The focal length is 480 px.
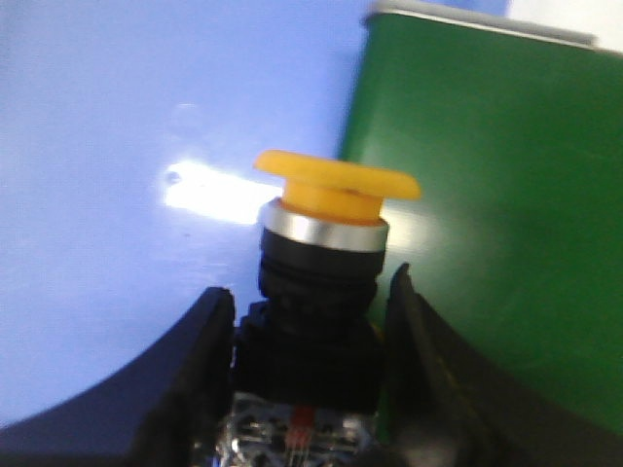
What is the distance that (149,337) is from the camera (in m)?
0.231

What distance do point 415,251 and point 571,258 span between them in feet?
0.178

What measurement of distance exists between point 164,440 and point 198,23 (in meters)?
0.211

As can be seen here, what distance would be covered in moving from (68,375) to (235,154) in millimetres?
133

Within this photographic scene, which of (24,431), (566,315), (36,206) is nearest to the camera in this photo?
(24,431)

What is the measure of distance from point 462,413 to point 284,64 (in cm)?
19.4

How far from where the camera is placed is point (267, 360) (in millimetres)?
107

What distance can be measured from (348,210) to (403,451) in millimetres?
51

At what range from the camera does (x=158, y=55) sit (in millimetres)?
234

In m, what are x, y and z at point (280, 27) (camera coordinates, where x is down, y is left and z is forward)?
(-0.090, 0.015, 0.235)

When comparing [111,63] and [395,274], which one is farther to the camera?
[111,63]

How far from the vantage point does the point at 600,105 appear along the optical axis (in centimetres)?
16.8

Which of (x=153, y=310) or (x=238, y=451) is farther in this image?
(x=153, y=310)

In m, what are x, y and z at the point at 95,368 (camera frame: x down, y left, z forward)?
(0.075, 0.104, 0.231)

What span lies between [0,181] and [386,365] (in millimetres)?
210

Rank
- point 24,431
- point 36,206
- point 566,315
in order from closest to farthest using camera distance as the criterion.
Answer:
1. point 24,431
2. point 566,315
3. point 36,206

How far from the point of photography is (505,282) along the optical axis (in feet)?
0.549

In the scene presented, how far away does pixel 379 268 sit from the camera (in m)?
0.111

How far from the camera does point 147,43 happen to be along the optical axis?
234 mm

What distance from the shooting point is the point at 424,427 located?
0.282 feet

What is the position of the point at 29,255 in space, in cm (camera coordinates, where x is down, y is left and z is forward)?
(2.1, 13.6, 23.1)

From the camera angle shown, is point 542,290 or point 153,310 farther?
point 153,310

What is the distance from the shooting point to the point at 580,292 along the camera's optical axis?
0.549 feet
